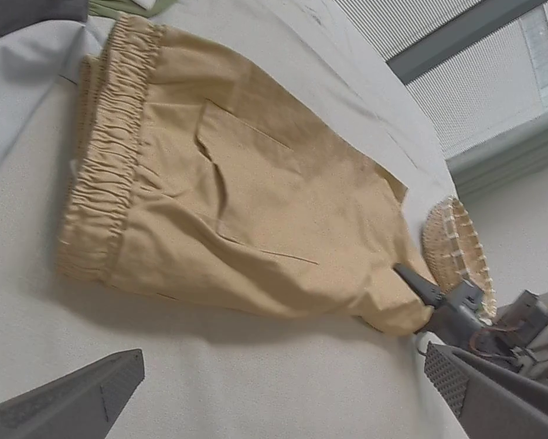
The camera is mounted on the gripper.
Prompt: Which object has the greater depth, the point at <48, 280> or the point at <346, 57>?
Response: the point at <346, 57>

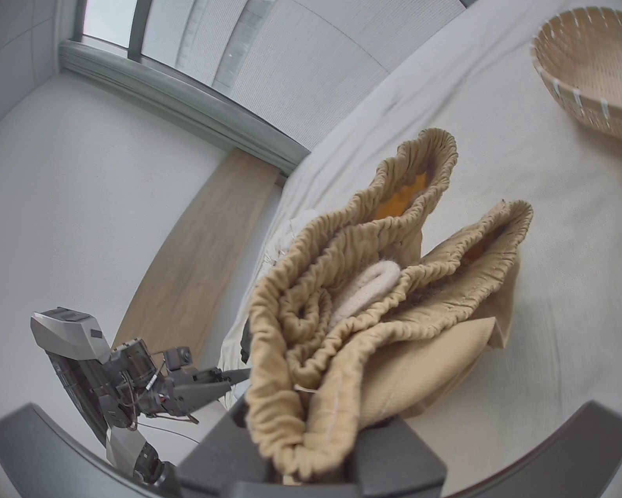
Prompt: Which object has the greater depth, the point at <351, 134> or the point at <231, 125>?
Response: the point at <231, 125>

